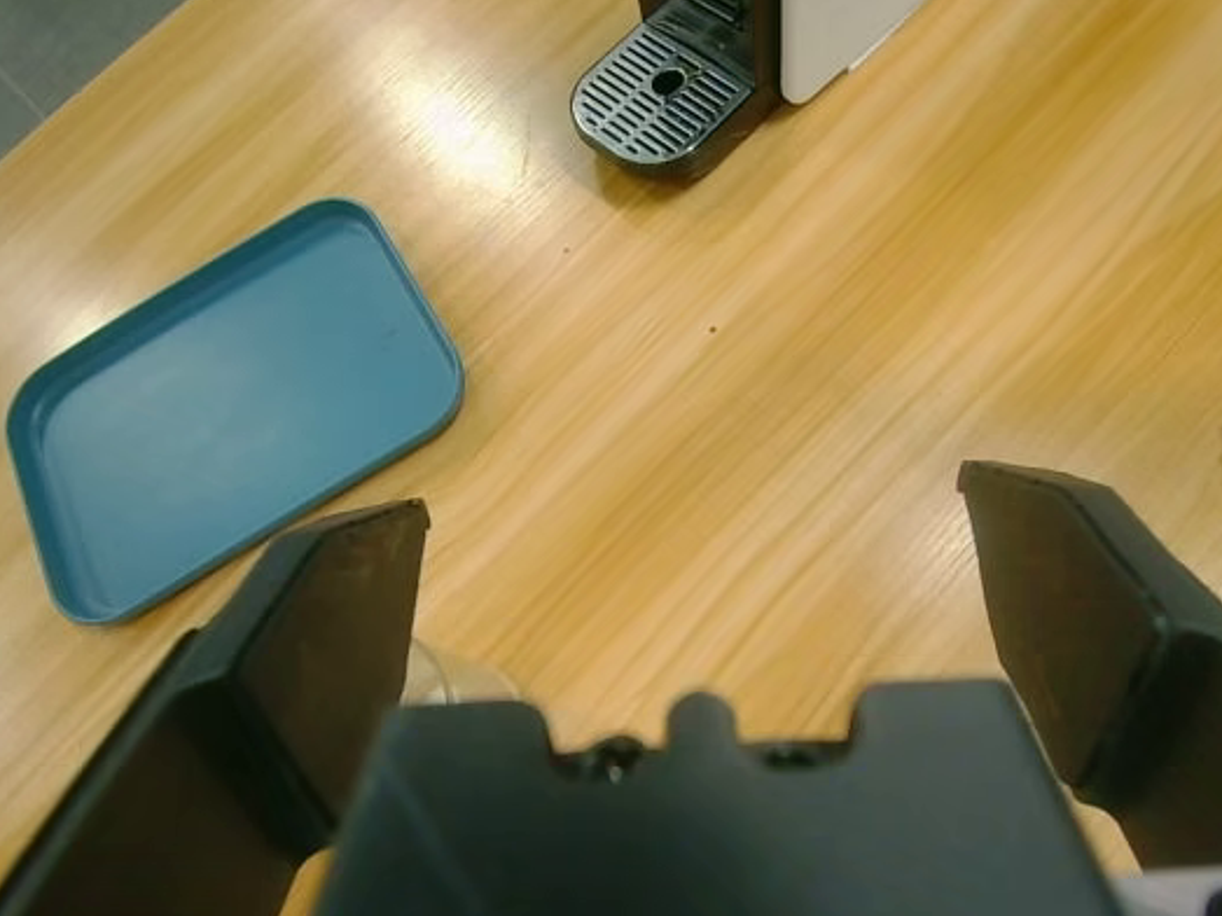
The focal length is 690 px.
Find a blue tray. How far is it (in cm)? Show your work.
Pixel: (225, 400)
Endpoints: (32, 524), (419, 290)
Size in the image = √((419 − 32)² + (524 − 290)²) = 452 px
True size ≈ 24.4 cm
Distance = focal length × true size / size in the image = 690 × 24.4 / 452 = 37.2 cm
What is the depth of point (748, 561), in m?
0.326
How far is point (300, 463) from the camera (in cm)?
36.6
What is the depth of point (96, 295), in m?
0.412
